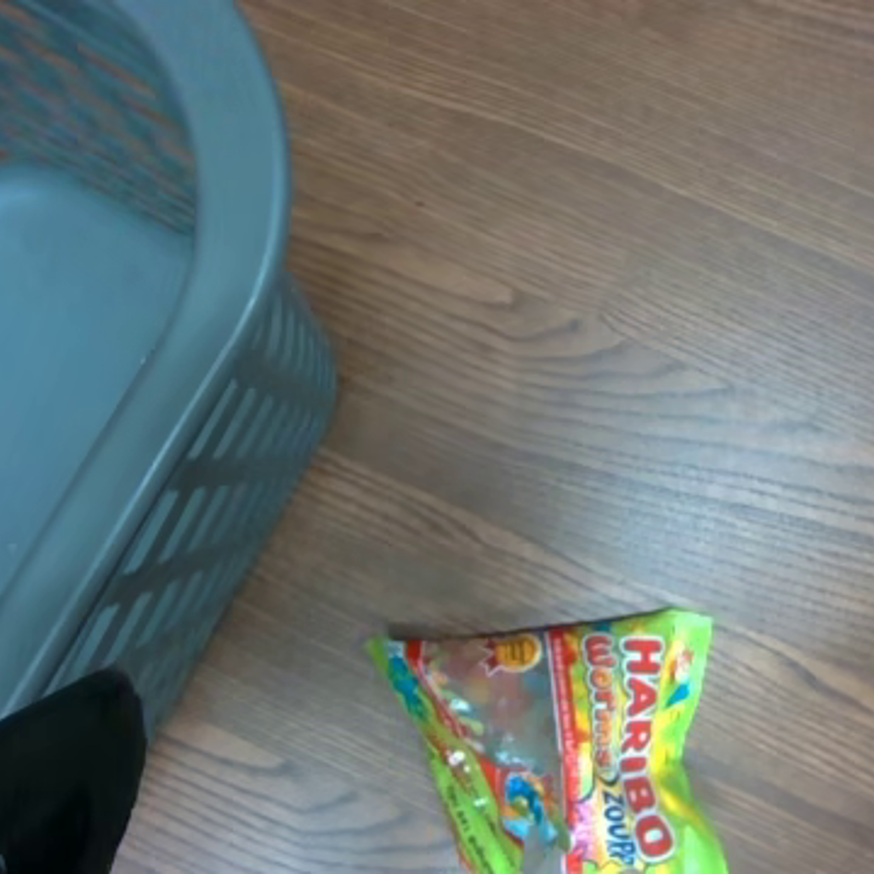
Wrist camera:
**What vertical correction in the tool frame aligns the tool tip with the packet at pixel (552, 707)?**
Down by 8.5 inches.

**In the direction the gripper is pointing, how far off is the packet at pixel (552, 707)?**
8.6 inches.

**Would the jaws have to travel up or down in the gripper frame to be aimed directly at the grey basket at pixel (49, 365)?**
Down.

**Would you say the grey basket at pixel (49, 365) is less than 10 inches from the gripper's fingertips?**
No.

